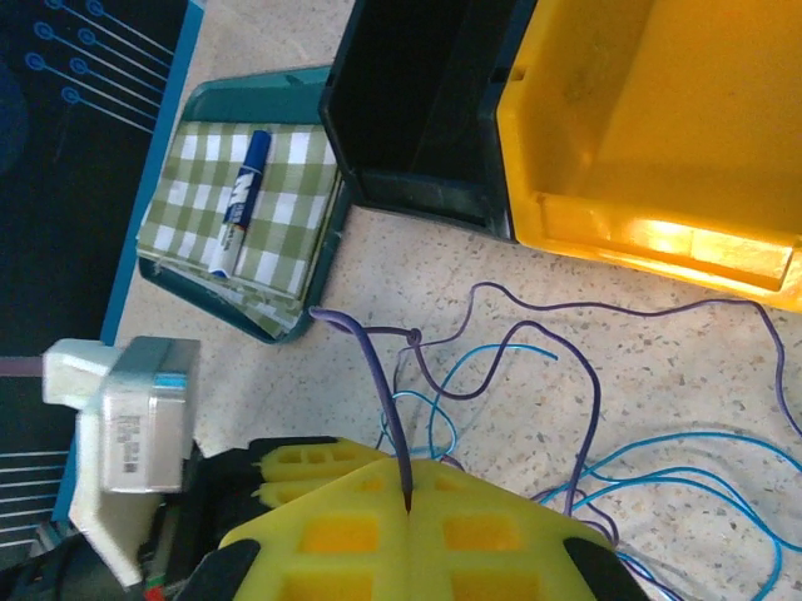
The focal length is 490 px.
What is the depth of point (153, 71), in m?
0.634
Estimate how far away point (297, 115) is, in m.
0.413
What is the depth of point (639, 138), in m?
0.231
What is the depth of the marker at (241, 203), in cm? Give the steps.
Actual size: about 12.9 cm
Edge pixels: (219, 275), (264, 130)
Size in the image = sqrt((264 - 219)^2 + (275 - 130)^2) = 152 px
Depth = focal length * actual size / size in the image = 490 * 12.9 / 152 = 41.6 cm
